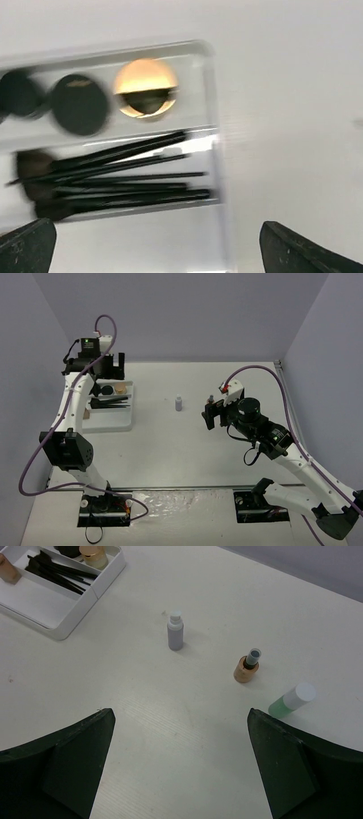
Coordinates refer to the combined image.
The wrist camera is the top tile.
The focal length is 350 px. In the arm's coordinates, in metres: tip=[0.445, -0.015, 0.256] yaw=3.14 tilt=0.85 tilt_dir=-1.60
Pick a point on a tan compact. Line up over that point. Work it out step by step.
Tan compact: pixel (145, 87)
Spot straight below the gripper: (158, 197)
Gap right in the picture ≈ -0.012 m
Gap up in the picture ≈ 0.105 m
Picture right, in the arm's axes = (cos(yaw), sin(yaw)) = (cos(3.14), sin(3.14)) = (-1.000, 0.002)
Picture up, in the arm's axes = (-sin(yaw), cos(yaw)) = (-0.002, -1.000)
Move = gap right · picture right + gap up · picture up = -0.012 · (-1.000, 0.002) + 0.105 · (-0.002, -1.000) = (0.012, -0.105) m
New position = tip + move = (0.445, -0.015) + (0.012, -0.105) = (0.457, -0.120) m
Distance to move = √(0.012² + (-0.105)²) = 0.106 m
Lined up already (within 0.02 m)? 0.106 ≥ 0.02, so no
